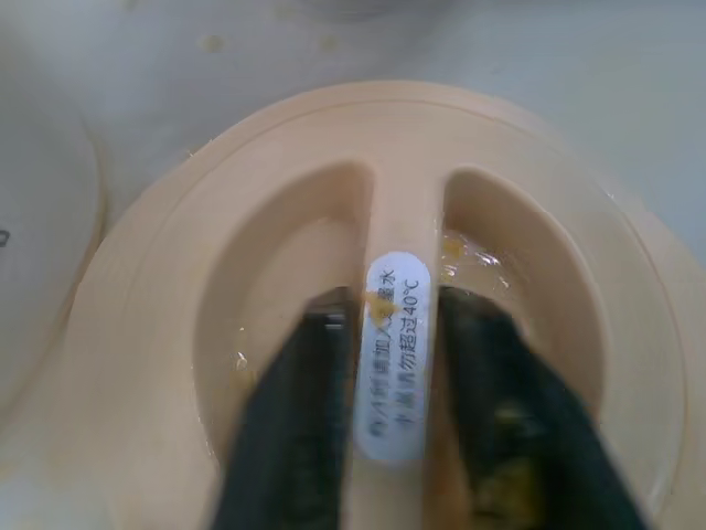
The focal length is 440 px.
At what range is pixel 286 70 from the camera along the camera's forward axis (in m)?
0.140

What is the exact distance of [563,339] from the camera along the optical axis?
9.8 cm

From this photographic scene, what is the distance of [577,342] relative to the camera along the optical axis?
94mm

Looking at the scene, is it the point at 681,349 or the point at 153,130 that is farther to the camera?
the point at 153,130

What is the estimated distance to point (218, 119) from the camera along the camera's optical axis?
0.135 m

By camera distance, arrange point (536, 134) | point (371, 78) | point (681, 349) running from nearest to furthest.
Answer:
point (681, 349) → point (536, 134) → point (371, 78)

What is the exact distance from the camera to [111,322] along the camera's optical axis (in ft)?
0.314

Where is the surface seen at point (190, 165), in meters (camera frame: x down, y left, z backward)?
(-0.026, 0.042, -0.112)

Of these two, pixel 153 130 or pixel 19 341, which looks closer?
pixel 19 341

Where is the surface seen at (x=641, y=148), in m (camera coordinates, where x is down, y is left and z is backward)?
(-0.035, -0.086, -0.127)

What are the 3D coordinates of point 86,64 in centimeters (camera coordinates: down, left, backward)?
(-6.7, 8.7, -14.2)

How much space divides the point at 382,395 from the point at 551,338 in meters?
0.047

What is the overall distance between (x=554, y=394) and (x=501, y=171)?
0.056 metres

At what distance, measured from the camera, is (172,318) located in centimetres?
9.5

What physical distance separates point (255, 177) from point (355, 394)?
0.060 meters

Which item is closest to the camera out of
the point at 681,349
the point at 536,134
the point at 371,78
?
the point at 681,349

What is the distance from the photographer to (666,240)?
0.099m

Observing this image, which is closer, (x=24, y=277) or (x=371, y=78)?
(x=24, y=277)

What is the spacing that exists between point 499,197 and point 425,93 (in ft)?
0.116

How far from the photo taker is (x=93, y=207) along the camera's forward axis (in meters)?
0.120

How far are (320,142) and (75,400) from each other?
0.081 metres

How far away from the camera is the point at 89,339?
95 mm
